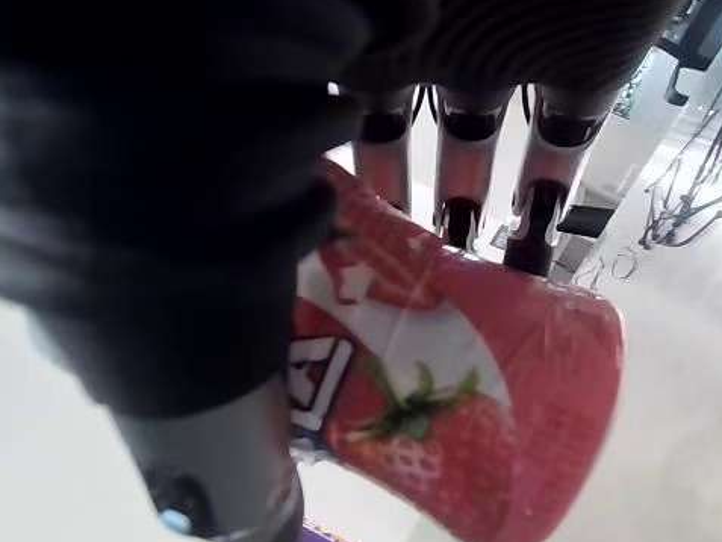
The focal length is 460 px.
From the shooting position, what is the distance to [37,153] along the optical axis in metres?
0.048

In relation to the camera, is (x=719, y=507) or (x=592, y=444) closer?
(x=592, y=444)

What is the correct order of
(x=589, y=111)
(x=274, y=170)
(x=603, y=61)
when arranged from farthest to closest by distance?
(x=589, y=111) > (x=603, y=61) > (x=274, y=170)

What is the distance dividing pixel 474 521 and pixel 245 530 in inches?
1.71

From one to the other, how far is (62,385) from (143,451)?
105.4 cm

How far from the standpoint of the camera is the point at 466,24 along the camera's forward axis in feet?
0.240

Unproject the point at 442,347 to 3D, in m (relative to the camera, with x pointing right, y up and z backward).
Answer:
(0.016, -0.015, -0.090)

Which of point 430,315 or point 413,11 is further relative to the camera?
point 430,315

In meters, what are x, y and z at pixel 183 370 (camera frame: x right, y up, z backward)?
(-0.023, -0.013, -0.061)

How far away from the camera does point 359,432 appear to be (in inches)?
3.49

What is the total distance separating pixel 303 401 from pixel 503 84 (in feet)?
0.235

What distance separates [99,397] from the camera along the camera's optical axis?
6.5cm

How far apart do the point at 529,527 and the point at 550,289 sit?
48 millimetres

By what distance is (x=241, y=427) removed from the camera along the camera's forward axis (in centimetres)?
6.8

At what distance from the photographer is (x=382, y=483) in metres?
0.091

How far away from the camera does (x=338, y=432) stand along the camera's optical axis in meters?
0.089

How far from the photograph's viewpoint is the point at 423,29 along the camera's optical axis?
66 millimetres

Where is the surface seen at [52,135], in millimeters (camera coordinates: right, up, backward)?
(-30, 13, -47)

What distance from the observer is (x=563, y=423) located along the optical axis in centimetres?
8.5

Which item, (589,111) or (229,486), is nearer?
(229,486)

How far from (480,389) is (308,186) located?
0.173 feet

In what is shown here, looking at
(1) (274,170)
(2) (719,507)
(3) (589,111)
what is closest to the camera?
(1) (274,170)

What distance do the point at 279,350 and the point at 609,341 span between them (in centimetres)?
6.7
